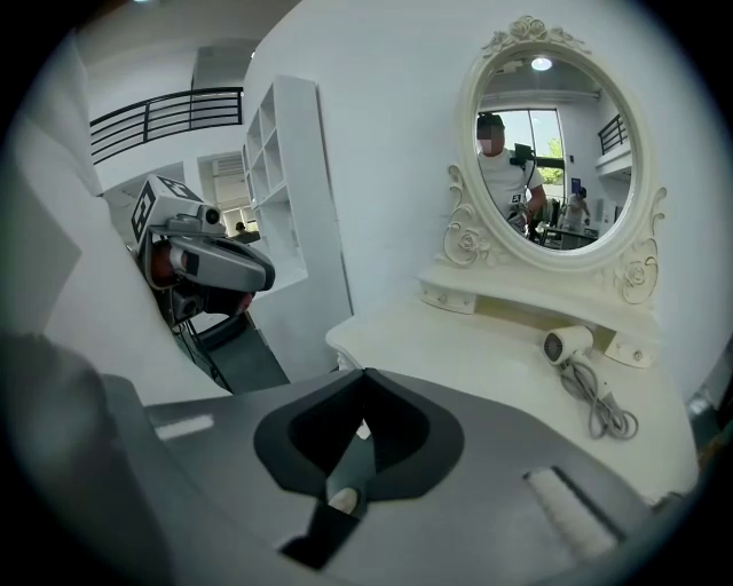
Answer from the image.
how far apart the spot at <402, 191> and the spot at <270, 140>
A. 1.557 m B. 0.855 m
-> B.
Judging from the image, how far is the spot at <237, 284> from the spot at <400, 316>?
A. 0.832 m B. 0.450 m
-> B.
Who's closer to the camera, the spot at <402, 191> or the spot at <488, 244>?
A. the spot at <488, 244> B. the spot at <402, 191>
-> A.
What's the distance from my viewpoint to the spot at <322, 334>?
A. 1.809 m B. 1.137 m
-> B.
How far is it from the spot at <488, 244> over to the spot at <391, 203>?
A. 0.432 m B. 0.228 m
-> A.
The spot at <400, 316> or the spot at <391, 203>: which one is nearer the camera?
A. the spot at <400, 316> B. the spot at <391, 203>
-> A.
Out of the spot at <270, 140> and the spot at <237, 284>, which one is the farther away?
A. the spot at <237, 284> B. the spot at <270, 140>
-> B.
